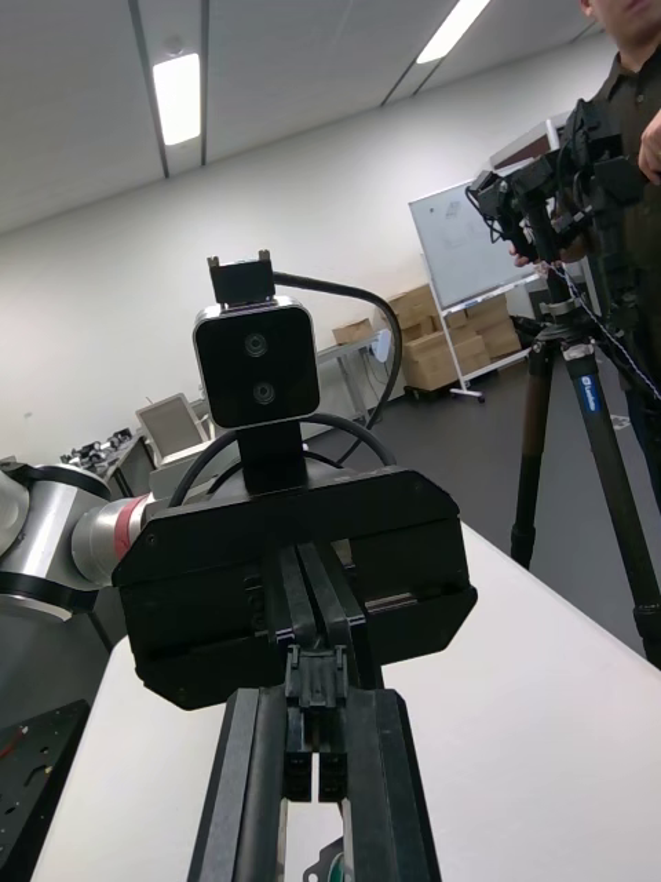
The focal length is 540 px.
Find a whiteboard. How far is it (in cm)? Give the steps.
Position in the image: (460, 252)
Edges: (448, 189), (487, 289)
Size in pixels = √((487 - 448)² + (289 - 189)²) = 107 px
Actual size ≈ 83.6 cm
Distance from the camera = focal length · actual size / size in pixels = 540 · 83.6 / 107 = 421.9 cm
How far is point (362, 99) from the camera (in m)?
4.461
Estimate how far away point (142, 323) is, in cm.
463.3
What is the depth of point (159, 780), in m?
0.673
